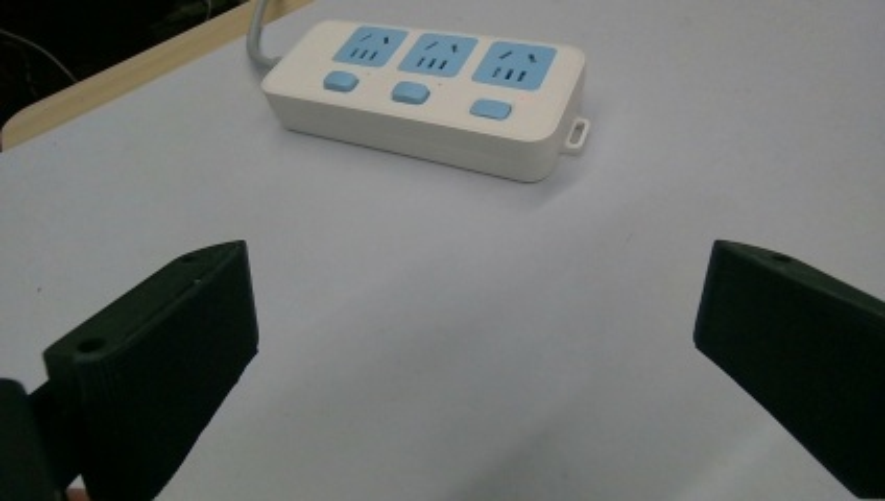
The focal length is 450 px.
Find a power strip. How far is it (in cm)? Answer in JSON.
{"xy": [460, 99], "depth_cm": 21.5}
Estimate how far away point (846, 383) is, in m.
0.067
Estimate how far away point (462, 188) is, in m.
0.223
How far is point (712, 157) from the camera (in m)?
0.209
